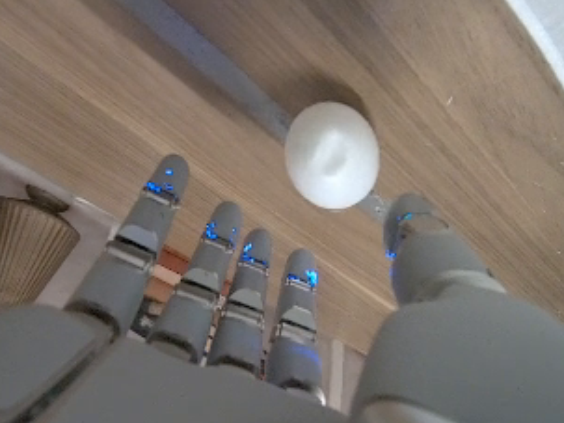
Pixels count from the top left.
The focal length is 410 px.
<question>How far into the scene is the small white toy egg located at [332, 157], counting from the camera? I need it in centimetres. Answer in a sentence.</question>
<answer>The camera sees the small white toy egg located at [332, 157] at a depth of 19.0 cm.</answer>
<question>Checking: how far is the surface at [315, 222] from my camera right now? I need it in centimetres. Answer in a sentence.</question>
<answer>In camera coordinates, the surface at [315, 222] has a depth of 32.2 cm.</answer>
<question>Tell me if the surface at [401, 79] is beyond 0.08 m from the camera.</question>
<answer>yes</answer>
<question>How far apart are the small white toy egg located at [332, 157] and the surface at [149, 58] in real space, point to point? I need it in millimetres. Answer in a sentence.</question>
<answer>In the real scene, the small white toy egg located at [332, 157] and the surface at [149, 58] are separated by 109 mm, point to point.</answer>
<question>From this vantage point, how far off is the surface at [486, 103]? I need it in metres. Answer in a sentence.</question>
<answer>From the viewpoint of this photo, the surface at [486, 103] is 0.191 m away.</answer>
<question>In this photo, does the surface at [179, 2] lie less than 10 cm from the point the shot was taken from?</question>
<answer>no</answer>
